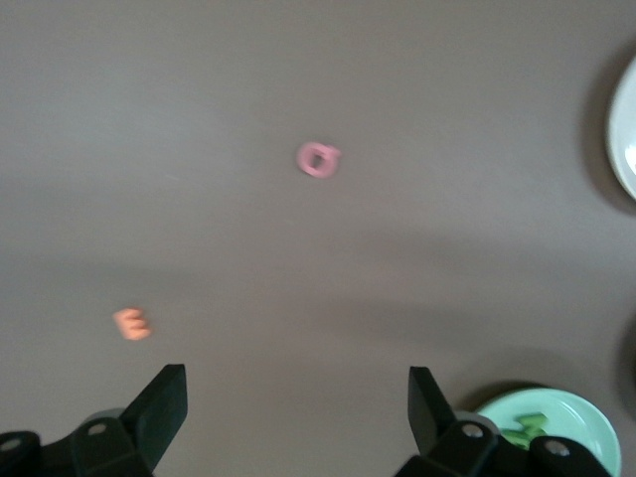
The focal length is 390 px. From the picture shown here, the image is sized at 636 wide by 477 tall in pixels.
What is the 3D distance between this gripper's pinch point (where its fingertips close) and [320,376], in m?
0.279

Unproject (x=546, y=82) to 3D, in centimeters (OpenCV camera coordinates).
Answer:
(23.2, -16.5, 39.3)

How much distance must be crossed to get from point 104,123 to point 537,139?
442 millimetres

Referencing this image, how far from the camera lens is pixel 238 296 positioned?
1.351 ft

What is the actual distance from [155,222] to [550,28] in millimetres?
447

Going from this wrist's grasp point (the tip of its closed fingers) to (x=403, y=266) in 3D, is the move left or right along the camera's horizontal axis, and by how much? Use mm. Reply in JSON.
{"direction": "right", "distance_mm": 99}

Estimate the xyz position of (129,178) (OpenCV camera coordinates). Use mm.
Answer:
(-194, -65, 389)

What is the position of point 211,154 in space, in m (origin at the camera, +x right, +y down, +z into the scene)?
(-0.111, -0.089, 0.389)

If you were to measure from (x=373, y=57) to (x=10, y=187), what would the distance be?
1.267ft

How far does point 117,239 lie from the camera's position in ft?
1.303

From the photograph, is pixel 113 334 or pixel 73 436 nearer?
pixel 73 436

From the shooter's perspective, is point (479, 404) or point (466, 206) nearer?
point (466, 206)

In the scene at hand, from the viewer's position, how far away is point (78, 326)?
0.409 m

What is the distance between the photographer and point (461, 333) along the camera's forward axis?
1.410ft

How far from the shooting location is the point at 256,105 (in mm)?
384

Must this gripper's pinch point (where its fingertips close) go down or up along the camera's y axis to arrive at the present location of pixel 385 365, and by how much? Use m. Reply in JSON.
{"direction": "down", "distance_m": 0.075}

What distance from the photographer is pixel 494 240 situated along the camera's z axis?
0.416m

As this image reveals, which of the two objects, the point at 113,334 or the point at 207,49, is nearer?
the point at 207,49

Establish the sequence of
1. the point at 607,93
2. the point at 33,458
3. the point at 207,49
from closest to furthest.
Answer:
1. the point at 33,458
2. the point at 207,49
3. the point at 607,93

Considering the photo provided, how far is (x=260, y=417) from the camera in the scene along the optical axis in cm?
43.4

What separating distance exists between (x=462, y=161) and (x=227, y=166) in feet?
0.800

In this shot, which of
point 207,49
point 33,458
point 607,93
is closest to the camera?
point 33,458

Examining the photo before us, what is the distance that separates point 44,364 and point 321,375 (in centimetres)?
30.1

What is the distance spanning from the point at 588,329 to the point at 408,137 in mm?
302

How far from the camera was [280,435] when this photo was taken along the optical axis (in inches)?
17.26

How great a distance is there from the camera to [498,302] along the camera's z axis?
427 mm

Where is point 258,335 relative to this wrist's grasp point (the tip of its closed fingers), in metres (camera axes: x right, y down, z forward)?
(-0.058, 0.039, 0.255)
